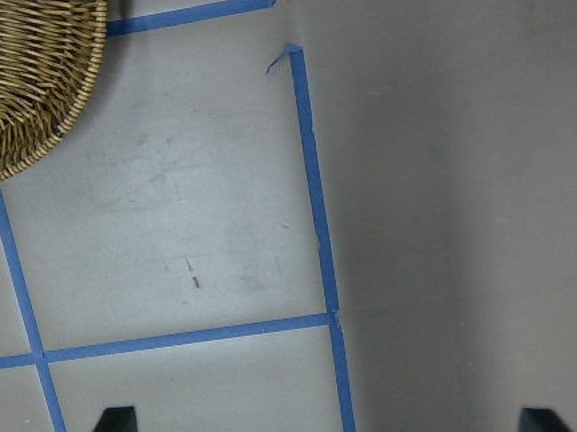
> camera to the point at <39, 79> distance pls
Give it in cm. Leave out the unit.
42.6
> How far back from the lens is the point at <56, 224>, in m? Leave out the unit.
0.457
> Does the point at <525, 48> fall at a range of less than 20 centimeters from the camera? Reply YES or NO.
NO.
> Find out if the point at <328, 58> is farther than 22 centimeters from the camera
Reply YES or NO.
YES.
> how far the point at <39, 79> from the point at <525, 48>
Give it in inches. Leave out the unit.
13.1
